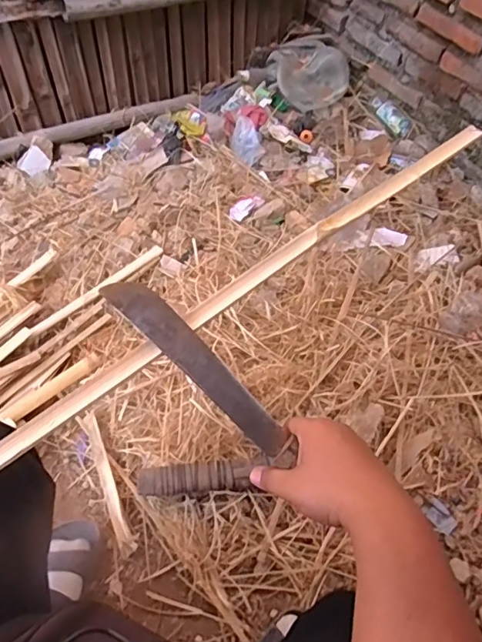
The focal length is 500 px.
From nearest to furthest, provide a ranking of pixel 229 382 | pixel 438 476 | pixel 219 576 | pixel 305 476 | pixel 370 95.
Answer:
1. pixel 305 476
2. pixel 229 382
3. pixel 219 576
4. pixel 438 476
5. pixel 370 95

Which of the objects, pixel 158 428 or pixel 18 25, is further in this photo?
pixel 18 25

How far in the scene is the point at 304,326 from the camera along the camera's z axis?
0.963m

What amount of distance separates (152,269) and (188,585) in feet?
2.008

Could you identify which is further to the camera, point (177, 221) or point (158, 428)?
point (177, 221)

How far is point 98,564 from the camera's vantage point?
76.5 cm

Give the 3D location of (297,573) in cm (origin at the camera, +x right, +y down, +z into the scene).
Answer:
(8.6, 38.6, 77.1)

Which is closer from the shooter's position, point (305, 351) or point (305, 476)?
point (305, 476)

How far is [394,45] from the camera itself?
4.523 ft

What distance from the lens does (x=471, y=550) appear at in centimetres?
79.0

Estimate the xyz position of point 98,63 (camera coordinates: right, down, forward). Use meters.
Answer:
(-0.364, -0.656, 1.285)

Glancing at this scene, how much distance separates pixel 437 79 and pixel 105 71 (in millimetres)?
858

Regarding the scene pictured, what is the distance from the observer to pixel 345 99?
1.461 meters

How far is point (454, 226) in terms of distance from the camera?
1.186 meters

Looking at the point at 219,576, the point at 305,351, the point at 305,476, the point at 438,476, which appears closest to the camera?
the point at 305,476

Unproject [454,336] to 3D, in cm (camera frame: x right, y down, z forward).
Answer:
(40.9, 2.9, 96.6)

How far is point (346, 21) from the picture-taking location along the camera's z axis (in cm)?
148.9

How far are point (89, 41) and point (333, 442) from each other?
121.9cm

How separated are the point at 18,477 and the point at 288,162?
1.068 metres

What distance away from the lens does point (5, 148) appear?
123.2cm

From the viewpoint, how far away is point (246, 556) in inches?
30.41

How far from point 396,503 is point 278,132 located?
1.204 metres

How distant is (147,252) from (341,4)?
998 mm
